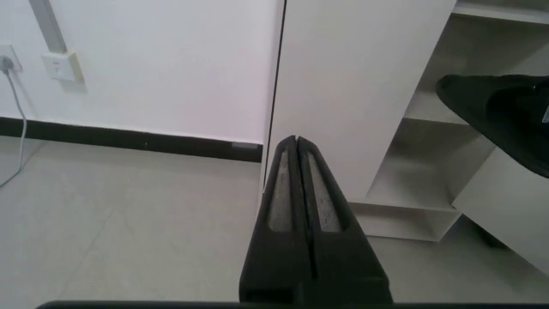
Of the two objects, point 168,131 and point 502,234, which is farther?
point 168,131

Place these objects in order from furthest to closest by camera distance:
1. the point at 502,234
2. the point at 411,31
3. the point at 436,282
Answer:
1. the point at 436,282
2. the point at 502,234
3. the point at 411,31

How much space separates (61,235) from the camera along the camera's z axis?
547 mm

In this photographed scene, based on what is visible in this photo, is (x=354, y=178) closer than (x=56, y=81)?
Yes

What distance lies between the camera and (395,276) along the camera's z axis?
577 mm

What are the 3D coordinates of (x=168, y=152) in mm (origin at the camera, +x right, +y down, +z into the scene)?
(-272, -12, 732)

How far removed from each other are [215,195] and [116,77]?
351 mm

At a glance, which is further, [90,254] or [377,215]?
[377,215]

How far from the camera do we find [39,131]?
0.705 metres

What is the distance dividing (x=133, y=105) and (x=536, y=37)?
0.789 m

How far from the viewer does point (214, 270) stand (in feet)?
1.740

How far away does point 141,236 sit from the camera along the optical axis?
0.564 meters

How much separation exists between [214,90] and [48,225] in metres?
0.444

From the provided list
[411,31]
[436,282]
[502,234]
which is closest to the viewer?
[411,31]

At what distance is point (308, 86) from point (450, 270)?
0.533 m

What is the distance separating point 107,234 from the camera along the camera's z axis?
1.833ft

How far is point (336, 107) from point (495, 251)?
58.3 centimetres

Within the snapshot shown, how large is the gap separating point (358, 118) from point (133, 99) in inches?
20.60

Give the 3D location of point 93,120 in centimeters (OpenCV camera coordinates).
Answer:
(-44.6, -9.1, 69.2)

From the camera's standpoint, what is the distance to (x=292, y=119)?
434mm

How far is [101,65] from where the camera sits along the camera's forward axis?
2.018 feet

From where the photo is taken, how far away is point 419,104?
513 millimetres

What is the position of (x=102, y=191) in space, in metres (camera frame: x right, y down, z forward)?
(-0.386, 0.079, 0.629)
